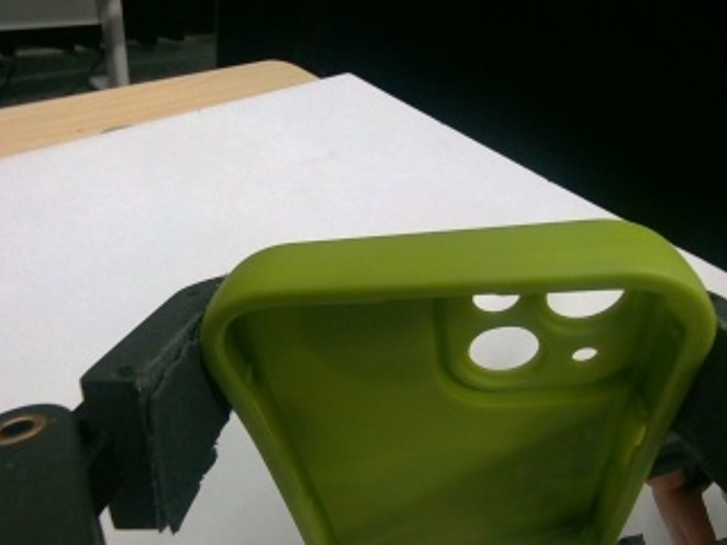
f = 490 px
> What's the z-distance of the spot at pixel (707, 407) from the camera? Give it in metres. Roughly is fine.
Roughly 0.07 m.
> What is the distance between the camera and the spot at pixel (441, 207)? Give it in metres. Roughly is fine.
The camera is 0.38 m from the spot at pixel (441, 207).
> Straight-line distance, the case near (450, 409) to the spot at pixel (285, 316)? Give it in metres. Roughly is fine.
Roughly 0.04 m in a straight line.
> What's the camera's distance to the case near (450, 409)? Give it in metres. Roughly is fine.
About 0.09 m.
